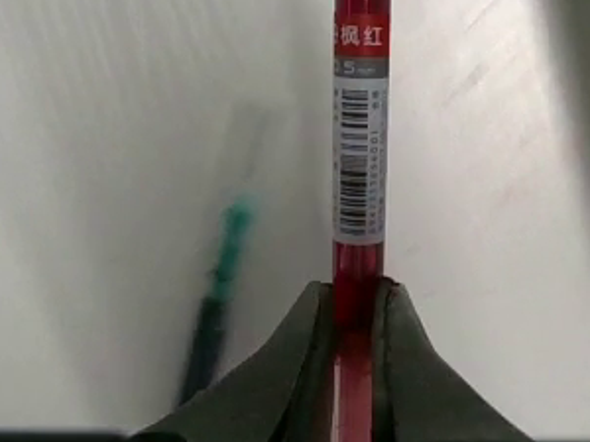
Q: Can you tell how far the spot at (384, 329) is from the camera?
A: 0.118 m
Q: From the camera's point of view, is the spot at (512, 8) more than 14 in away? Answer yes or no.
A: No
